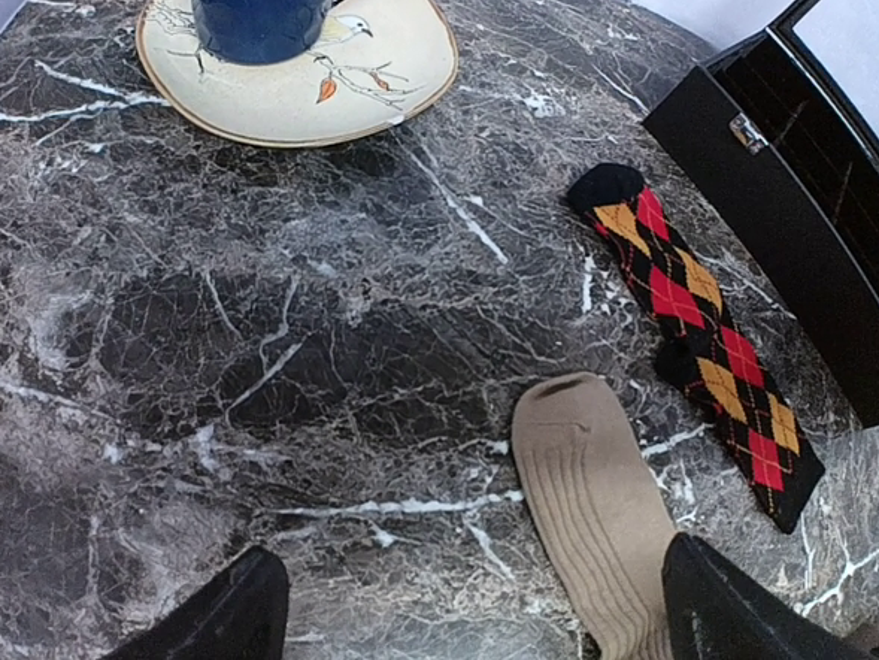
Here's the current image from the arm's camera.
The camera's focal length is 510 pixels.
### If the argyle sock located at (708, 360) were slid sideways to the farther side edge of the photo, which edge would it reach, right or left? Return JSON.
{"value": "left"}

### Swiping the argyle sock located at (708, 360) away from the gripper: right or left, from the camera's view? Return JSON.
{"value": "right"}

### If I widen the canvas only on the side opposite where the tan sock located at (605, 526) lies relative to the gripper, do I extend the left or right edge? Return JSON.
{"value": "left"}

